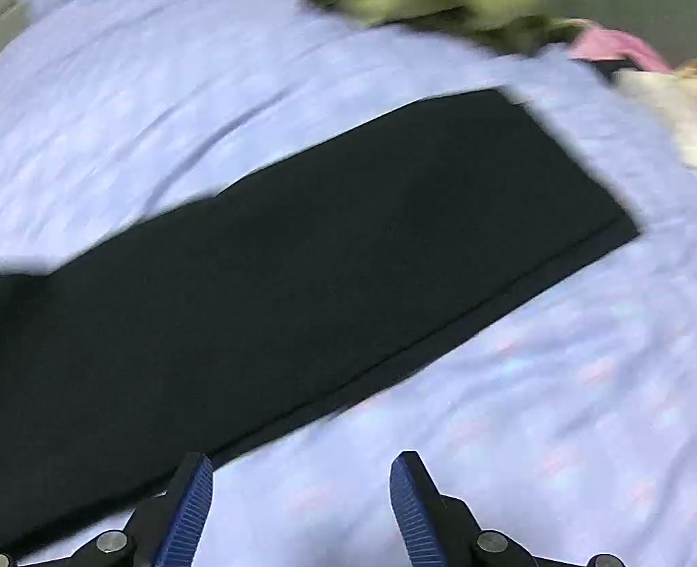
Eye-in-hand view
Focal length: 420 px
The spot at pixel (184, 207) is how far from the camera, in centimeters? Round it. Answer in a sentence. In this image, the depth of the spot at pixel (184, 207) is roughly 36cm.
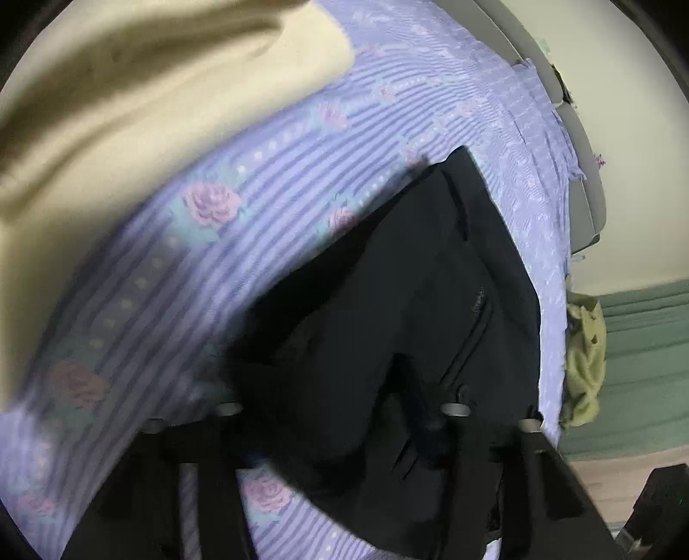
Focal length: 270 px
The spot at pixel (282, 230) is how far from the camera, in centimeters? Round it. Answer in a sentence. In this image, the depth of the spot at pixel (282, 230) is roughly 11cm.
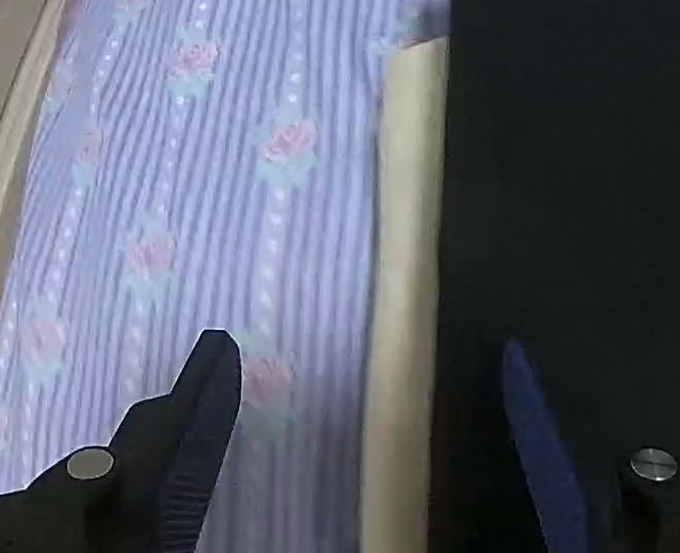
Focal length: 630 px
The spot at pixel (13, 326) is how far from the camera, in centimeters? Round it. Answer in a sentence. In this image, the depth of the spot at pixel (13, 326) is roughly 27cm.
